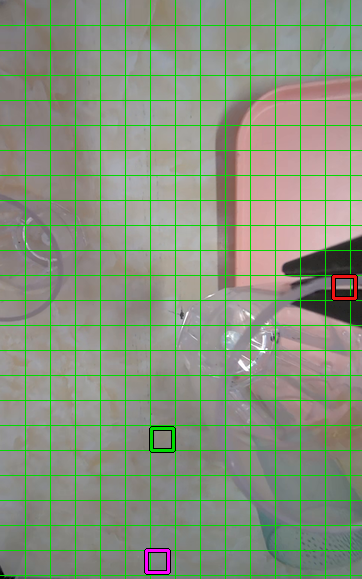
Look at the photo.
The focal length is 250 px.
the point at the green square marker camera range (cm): 33.2
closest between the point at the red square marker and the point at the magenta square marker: point at the red square marker
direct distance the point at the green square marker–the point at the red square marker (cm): 32.7
